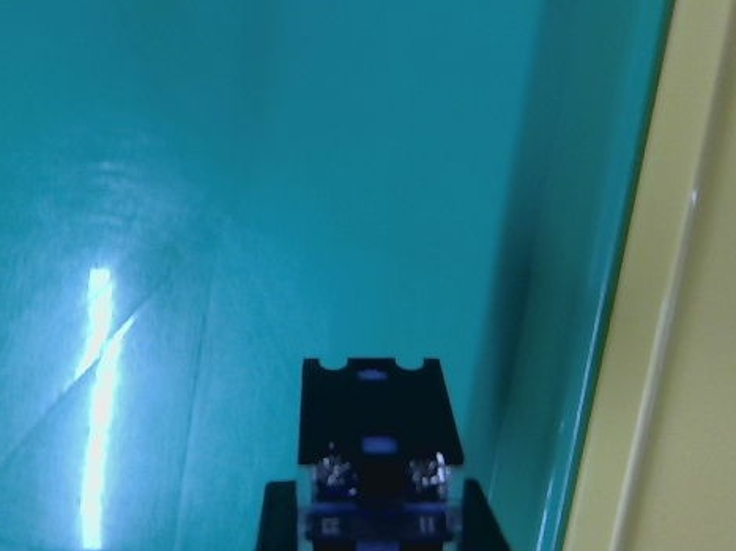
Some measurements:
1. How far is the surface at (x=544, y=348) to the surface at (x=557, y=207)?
It comes to 4.4 cm.
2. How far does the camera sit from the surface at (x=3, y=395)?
About 26.0 cm.
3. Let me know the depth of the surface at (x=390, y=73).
I'd say 23.7 cm.
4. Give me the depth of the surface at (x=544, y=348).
23.1 cm from the camera.
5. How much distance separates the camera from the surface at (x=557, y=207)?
23.3 cm or so.
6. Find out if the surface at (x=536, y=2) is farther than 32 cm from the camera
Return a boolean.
false
